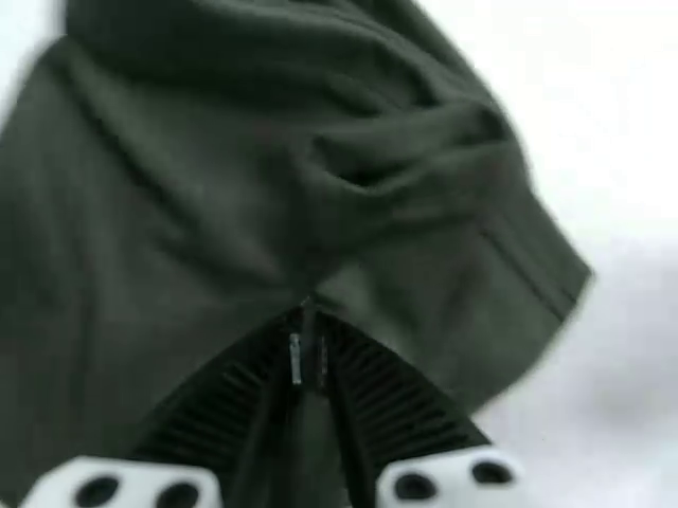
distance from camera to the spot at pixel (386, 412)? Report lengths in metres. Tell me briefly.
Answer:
Roughly 0.09 m.
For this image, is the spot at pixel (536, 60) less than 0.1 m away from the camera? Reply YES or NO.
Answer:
NO.
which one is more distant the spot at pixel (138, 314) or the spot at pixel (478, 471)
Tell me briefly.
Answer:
Looks like the spot at pixel (138, 314).
